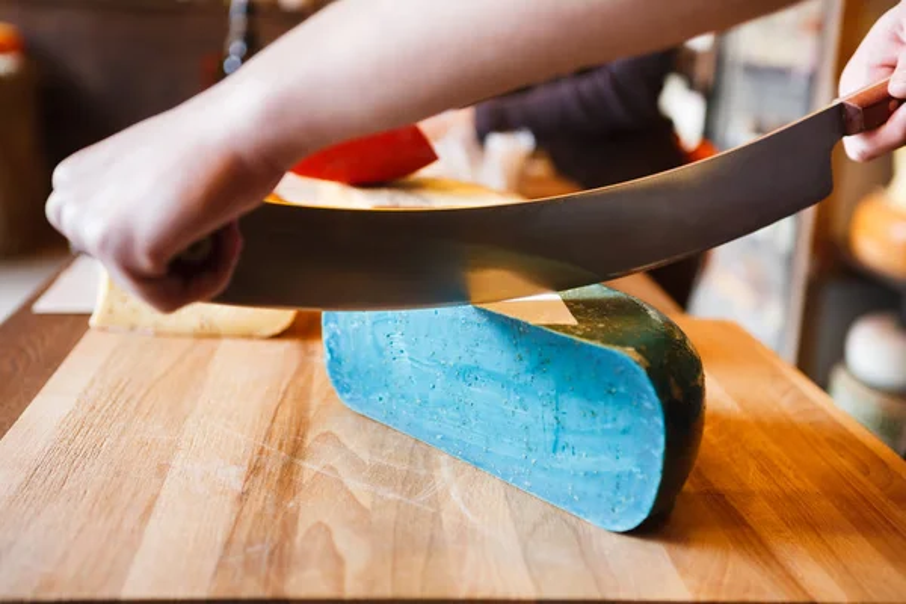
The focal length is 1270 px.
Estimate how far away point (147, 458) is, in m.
0.702
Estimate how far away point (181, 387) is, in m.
0.792
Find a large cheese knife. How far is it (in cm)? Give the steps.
Position in the image: (541, 225)
Endpoints: (221, 298), (897, 104)
Size in pixels = sqrt((897 - 221)^2 + (298 - 104)^2) = 703 px
Actual size ≈ 36.0 cm
Distance = focal length * actual size / size in pixels = 1270 * 36.0 / 703 = 65.0 cm
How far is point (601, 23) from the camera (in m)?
0.532
